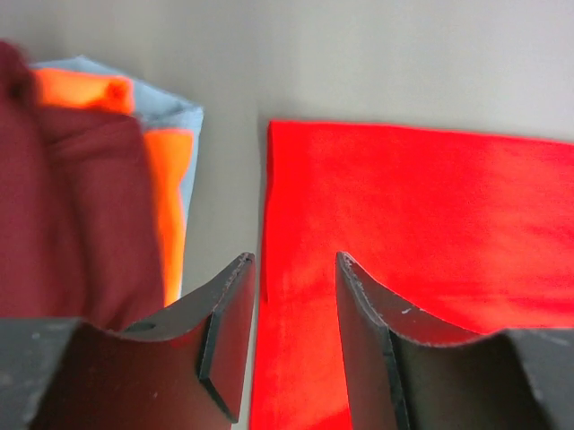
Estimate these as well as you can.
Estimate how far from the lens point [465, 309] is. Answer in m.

approximately 0.310 m

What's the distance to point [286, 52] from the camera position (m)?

approximately 0.272 m

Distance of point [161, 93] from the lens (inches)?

approximately 10.0 in

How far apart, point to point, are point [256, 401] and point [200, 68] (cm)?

approximately 27.1 cm

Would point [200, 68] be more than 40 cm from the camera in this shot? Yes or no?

no

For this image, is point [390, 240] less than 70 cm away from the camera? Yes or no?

yes

